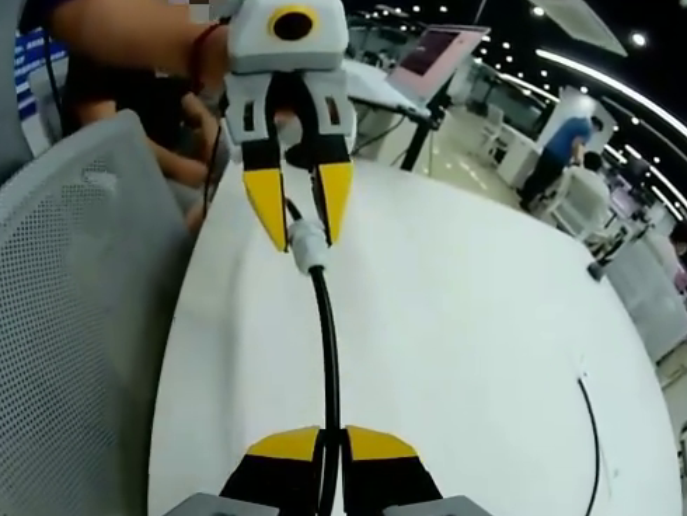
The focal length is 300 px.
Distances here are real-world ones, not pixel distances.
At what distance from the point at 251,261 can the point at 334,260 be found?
0.101 m

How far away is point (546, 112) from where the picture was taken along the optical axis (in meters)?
4.300

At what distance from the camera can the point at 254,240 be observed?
0.349 meters

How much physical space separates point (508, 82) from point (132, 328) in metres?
6.698

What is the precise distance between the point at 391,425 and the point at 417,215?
0.373 meters

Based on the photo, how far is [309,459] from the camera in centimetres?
7.1

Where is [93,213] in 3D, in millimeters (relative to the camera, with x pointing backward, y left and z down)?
(-180, 206, -43)

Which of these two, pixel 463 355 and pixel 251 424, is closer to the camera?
pixel 251 424

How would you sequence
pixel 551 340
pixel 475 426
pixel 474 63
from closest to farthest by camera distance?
pixel 475 426 → pixel 551 340 → pixel 474 63

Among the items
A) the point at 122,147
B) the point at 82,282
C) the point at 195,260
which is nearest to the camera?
the point at 82,282

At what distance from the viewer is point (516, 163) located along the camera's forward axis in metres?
3.441

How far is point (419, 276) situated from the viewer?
1.291 feet

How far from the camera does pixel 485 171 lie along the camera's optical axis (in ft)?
12.606

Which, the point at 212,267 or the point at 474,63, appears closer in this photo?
the point at 212,267

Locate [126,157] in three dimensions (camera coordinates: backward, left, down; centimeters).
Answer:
(-22.1, 20.7, -10.4)

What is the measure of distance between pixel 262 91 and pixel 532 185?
12.702ft

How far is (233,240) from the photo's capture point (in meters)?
0.339

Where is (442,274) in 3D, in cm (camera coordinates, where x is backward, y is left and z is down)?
(-41.5, -14.4, 2.1)

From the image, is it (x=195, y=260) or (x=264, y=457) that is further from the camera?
(x=195, y=260)

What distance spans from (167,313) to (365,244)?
264mm

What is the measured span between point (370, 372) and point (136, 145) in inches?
12.94

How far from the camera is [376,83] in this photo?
0.682 m

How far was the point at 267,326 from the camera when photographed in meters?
0.269
